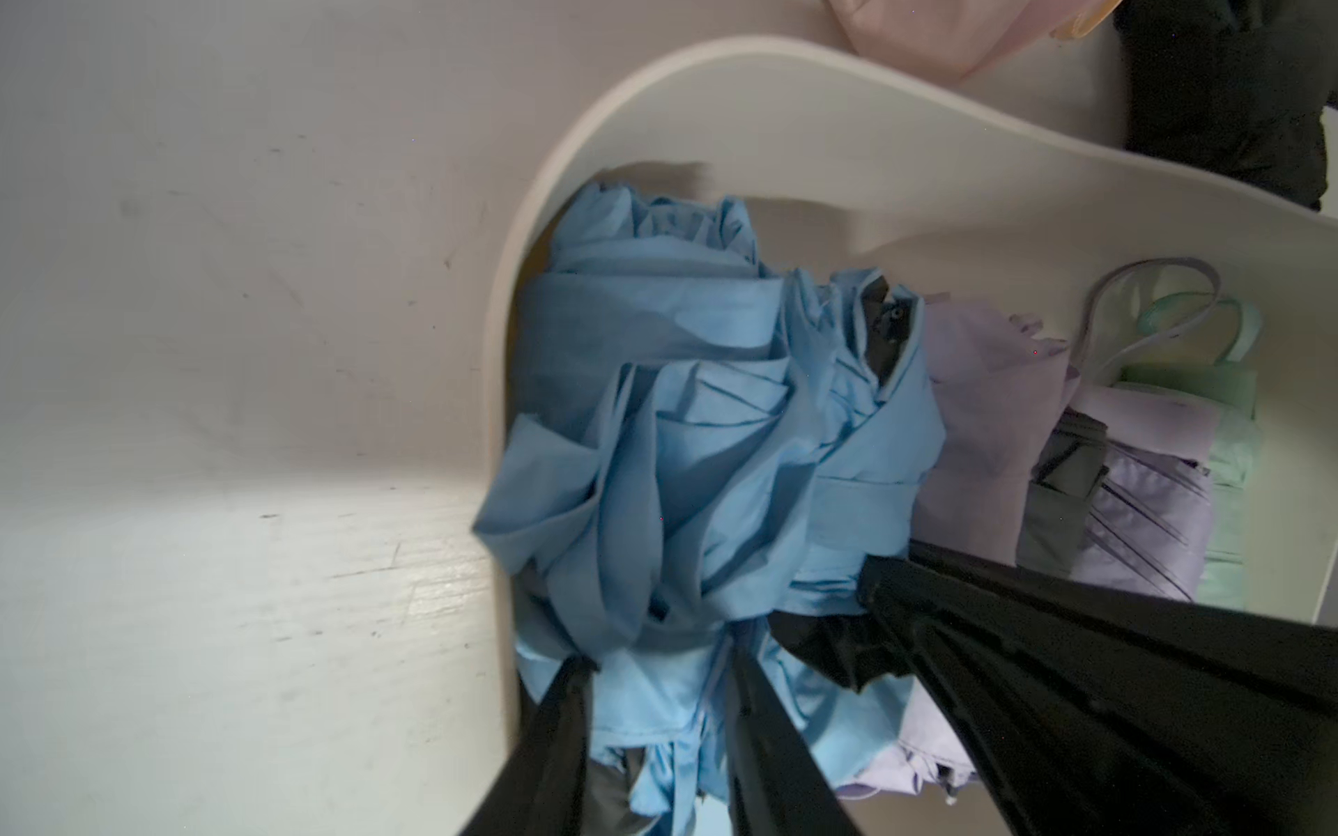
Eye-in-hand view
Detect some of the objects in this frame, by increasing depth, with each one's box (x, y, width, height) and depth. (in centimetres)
light blue fabric bag: [475, 185, 469, 649], 9.3 cm
lavender fabric bag: [1068, 444, 145, 157], 19.2 cm

